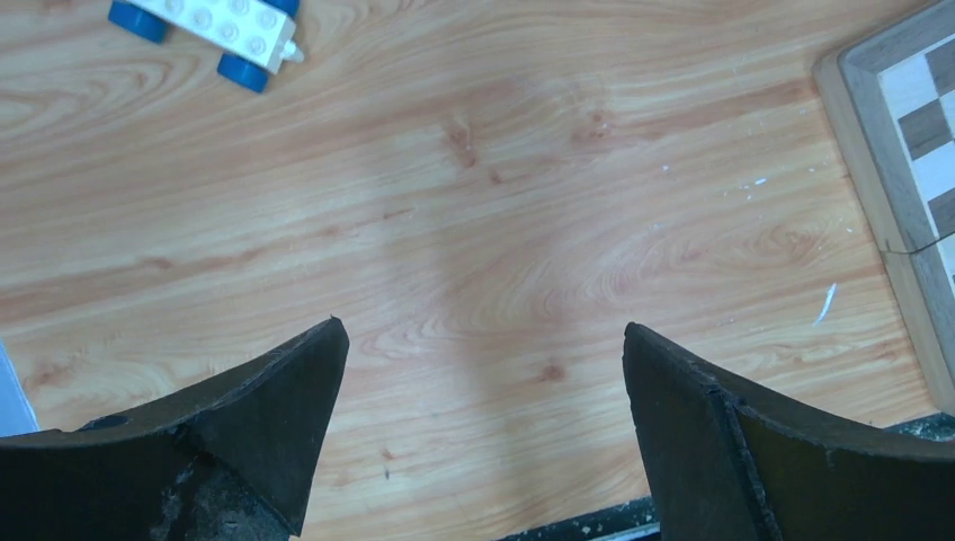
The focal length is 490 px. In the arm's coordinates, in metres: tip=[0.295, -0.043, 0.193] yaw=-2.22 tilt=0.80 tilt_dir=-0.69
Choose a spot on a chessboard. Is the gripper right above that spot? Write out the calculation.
Chessboard: pixel (886, 76)
Where the gripper would land: (468, 274)
Offset right in the image: about 0.265 m
Offset up in the image: about 0.134 m
Image right, in the arm's axes = (cos(yaw), sin(yaw)) = (cos(-2.22), sin(-2.22)) = (-0.605, -0.797)
Image up, in the arm's axes = (-sin(yaw), cos(yaw)) = (0.797, -0.605)
Move = offset right * image right + offset up * image up = 0.265 * (-0.605, -0.797) + 0.134 * (0.797, -0.605) = (-0.054, -0.292) m
New position = tip + move = (0.295, -0.043) + (-0.054, -0.292) = (0.241, -0.335) m
Length of the move = sqrt((-0.054)^2 + (-0.292)^2) = 0.297 m
Lined up (within 0.02 m)? 0.297 >= 0.02, so no
